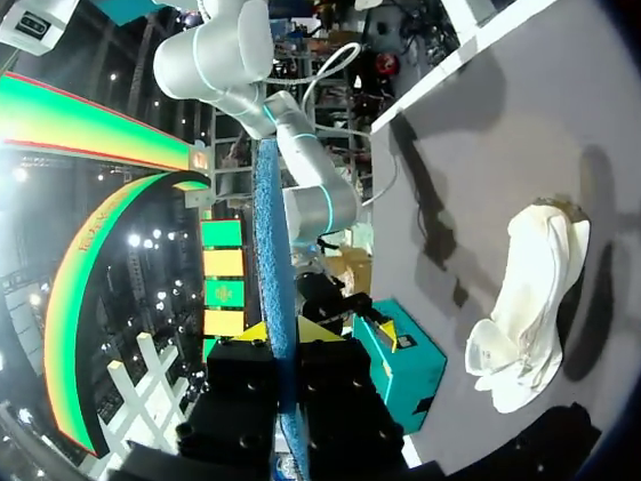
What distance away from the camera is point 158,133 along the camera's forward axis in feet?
15.114

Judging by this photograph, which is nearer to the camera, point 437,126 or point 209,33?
point 209,33

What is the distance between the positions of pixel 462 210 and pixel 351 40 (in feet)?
10.517

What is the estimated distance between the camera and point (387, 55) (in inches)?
73.94

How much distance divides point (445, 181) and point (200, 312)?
8.204m

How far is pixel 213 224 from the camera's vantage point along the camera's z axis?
23.525 ft

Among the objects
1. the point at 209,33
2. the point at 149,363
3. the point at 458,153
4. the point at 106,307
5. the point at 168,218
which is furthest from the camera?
the point at 168,218

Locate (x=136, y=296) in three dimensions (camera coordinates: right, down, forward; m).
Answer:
(-4.341, 1.418, 4.448)

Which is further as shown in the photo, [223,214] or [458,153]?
[223,214]

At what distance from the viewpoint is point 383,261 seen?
906 mm

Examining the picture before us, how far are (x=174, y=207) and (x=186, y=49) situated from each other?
7.385m

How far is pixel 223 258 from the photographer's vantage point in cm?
728.5

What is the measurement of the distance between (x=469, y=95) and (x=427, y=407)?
715 millimetres

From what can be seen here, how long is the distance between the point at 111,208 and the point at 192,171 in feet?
9.722

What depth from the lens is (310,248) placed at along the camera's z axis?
45.3 centimetres

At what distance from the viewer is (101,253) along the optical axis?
3.131 m

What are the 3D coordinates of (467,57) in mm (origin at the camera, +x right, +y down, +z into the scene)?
(293, -337, 294)

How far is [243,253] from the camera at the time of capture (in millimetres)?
7382

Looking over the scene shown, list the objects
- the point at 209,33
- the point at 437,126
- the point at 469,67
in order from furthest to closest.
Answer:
the point at 437,126 → the point at 469,67 → the point at 209,33

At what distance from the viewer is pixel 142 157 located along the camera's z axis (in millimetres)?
4164

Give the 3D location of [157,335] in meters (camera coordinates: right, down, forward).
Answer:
(-4.268, 2.618, 5.014)

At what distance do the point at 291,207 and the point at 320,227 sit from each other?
2.56 inches

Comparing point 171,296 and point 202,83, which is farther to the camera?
point 171,296
